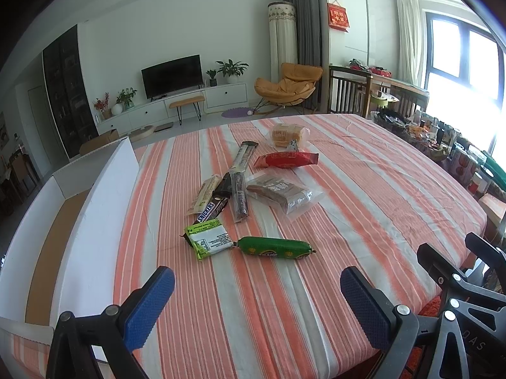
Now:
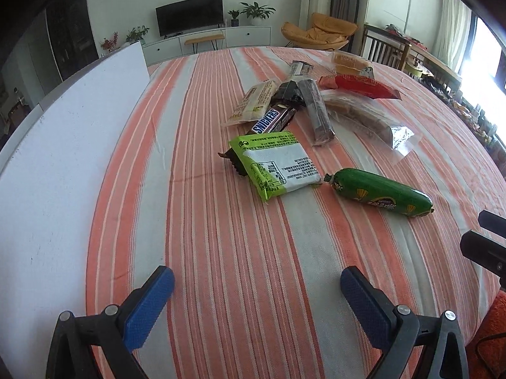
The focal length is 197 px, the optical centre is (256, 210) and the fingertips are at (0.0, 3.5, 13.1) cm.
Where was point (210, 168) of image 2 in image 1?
[177, 243]
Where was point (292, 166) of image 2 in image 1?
[215, 239]
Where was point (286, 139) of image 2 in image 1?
[213, 224]
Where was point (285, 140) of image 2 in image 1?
[213, 225]
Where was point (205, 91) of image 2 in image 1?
[176, 184]
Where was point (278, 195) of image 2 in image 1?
[209, 255]
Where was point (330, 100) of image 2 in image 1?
[252, 185]
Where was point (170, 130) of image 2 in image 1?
[156, 217]
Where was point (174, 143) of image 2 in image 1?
[159, 227]
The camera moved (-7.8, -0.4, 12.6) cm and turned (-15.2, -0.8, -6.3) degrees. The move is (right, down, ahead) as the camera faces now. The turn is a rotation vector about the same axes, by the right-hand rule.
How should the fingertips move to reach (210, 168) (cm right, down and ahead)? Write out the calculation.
Same point in image 1: (177, 243)
Lens distortion: too large to triangulate
Depth by eye ~ 15.5 cm
Right of the camera = (x - centre x) * depth / focal length = (210 - 256) * 15.5 / 197 = -3.6 cm
Down from the camera = (y - centre y) * depth / focal length = (168 - 210) * 15.5 / 197 = -3.3 cm
Offset = (right, down, depth) - fingertips = (-3.6, -3.3, 15.5) - (0.0, 3.5, 13.1) = (-3.6, -6.8, 2.4) cm
Would closing now pinch that exact spot? no
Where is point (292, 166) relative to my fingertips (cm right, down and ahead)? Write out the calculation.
Same point in image 1: (215, 239)
Lens distortion: small
Corrected for the turn = (215, 239) rotated by (15.2, 0.8, 6.3) degrees = (218, 182)
Parallax in x = 218 - 292 = -74 px
Pixels from centre = 218 - 256 = -38 px
Depth = (focal length * move right - pixels from centre * move ahead) / parallax = (197 * (-7.8) - (-38) * 12.6) / (-74) = (-1536.6 - (-478.8)) / (-74) = -1057.8 / (-74) = 14.3 cm
Right of the camera = (x - centre x) * depth / focal length = (292 - 256) * 14.3 / 197 = 2.6 cm
Down from the camera = (y - centre y) * depth / focal length = (166 - 210) * 14.3 / 197 = -3.2 cm
Offset = (right, down, depth) - fingertips = (2.6, -3.2, 14.3) - (0.0, 3.5, 13.1) = (2.6, -6.7, 1.2) cm
Would closing now pinch that exact spot? no
